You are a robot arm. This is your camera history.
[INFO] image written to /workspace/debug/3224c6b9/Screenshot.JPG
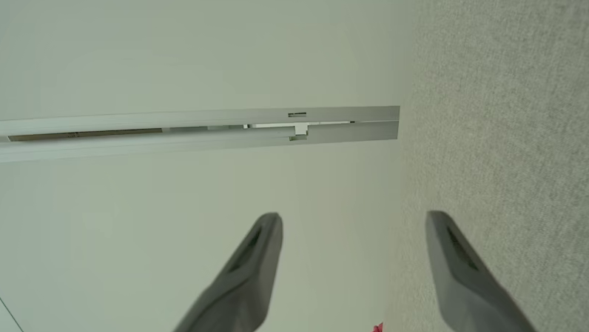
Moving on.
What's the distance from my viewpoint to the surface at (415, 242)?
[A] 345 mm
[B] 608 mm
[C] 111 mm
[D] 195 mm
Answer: [A]
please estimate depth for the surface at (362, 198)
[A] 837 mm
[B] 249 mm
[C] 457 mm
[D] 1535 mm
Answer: [A]
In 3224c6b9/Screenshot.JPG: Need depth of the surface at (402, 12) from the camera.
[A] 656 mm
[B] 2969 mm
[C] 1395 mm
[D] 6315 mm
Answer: [A]
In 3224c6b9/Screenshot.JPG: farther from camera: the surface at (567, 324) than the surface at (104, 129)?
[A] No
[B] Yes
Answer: [A]
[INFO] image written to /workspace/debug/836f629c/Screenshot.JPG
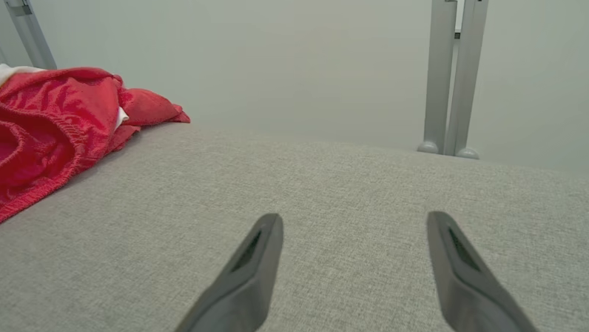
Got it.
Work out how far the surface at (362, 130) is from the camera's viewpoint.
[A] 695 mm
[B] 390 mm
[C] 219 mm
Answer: [A]
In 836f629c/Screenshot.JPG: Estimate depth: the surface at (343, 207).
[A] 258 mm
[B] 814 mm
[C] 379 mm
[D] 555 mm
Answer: [A]
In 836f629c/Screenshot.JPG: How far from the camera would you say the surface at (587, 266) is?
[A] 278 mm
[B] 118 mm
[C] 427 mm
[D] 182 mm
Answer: [D]
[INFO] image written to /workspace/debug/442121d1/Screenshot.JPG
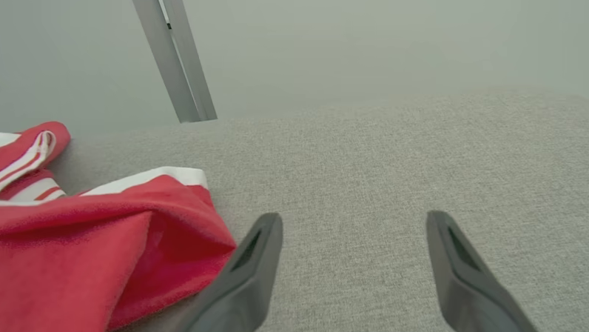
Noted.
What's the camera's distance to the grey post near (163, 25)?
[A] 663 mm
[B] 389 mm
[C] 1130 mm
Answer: [A]
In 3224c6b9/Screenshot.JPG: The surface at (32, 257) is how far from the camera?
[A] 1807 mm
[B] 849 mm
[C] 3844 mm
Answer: [B]
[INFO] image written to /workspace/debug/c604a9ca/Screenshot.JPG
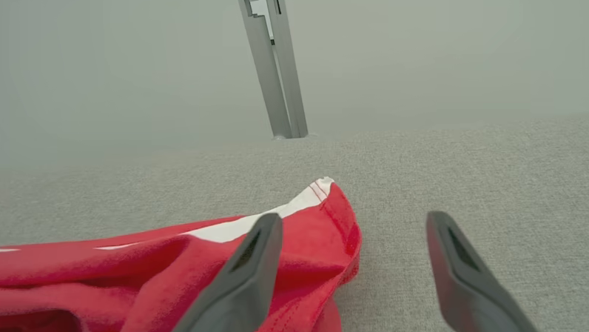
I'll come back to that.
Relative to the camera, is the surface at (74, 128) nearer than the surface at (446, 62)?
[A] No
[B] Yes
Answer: [A]
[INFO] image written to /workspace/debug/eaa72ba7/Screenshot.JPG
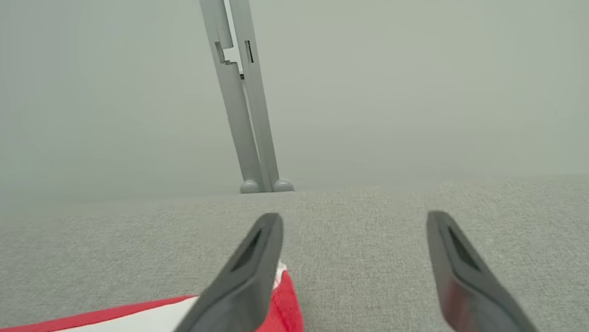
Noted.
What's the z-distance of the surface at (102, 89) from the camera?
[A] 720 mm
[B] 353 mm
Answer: [A]
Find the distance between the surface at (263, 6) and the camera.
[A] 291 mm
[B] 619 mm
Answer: [B]
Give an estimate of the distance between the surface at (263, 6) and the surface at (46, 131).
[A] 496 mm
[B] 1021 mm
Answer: [A]
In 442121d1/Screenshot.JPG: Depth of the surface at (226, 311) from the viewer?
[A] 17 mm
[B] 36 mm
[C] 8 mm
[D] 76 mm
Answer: [D]
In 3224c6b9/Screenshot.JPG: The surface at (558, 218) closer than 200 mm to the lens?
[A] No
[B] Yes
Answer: [B]
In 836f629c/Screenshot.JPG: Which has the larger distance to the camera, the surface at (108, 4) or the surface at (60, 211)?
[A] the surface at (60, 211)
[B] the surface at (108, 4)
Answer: [B]
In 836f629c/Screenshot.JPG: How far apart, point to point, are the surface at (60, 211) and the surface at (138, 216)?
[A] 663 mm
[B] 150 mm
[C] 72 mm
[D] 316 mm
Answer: [C]
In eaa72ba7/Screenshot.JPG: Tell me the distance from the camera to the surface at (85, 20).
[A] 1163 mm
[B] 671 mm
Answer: [B]
